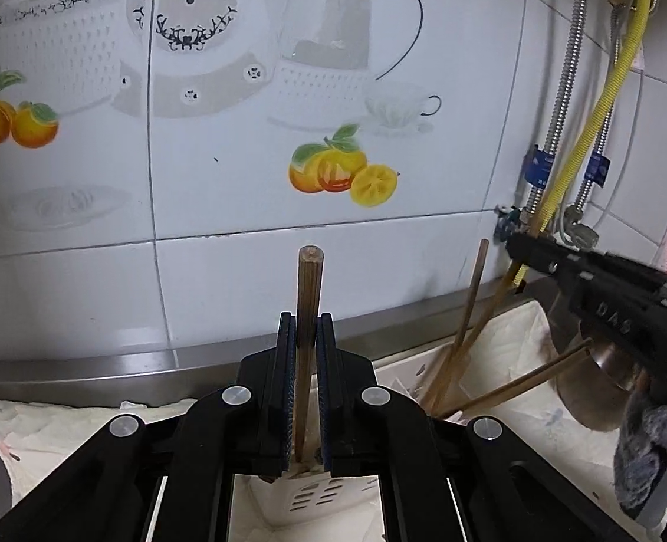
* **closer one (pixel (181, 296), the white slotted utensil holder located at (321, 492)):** The white slotted utensil holder located at (321, 492).
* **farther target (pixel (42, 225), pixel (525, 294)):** Pixel (525, 294).
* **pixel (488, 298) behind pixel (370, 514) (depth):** 0.151 m.
